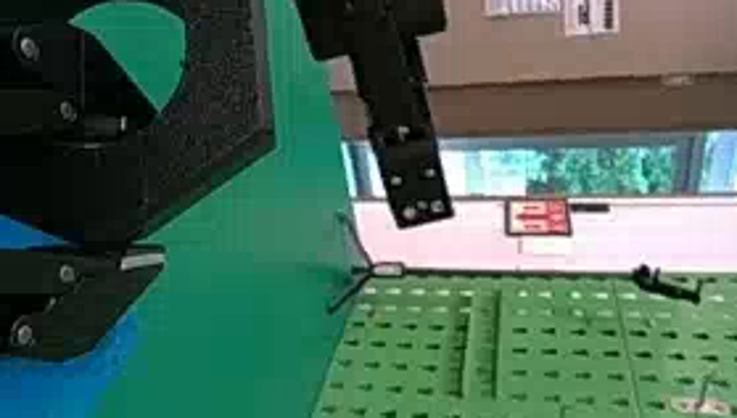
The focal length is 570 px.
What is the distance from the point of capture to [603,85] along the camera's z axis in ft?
7.58

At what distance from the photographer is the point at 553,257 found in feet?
4.43

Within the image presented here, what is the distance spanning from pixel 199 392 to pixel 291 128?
1.412 ft

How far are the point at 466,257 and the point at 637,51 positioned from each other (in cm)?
134.2

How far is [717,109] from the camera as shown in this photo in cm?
221.4

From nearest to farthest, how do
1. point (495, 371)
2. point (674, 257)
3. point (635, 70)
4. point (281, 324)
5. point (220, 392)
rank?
point (220, 392), point (281, 324), point (495, 371), point (674, 257), point (635, 70)

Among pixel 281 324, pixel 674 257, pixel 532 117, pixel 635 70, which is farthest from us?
pixel 532 117

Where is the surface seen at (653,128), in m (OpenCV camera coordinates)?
(1.200, -0.339, 2.329)

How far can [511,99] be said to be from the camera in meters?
2.46

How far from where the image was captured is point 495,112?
2510mm

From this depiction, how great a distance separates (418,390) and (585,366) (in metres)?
0.27

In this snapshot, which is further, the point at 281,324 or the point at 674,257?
the point at 674,257

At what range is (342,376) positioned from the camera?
0.98 metres

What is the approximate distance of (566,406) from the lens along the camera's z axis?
0.85m

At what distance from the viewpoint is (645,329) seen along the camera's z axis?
96.0cm

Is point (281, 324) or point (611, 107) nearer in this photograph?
point (281, 324)

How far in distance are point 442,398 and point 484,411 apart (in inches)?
2.75

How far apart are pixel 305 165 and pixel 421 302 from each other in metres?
0.36

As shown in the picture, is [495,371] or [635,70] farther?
[635,70]

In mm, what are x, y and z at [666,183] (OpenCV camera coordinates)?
(1274, -107, 2367)

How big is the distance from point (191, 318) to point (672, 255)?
108.7cm

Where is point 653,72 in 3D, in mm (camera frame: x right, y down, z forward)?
(1135, -542, 2196)

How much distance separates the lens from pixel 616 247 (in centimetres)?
133.4
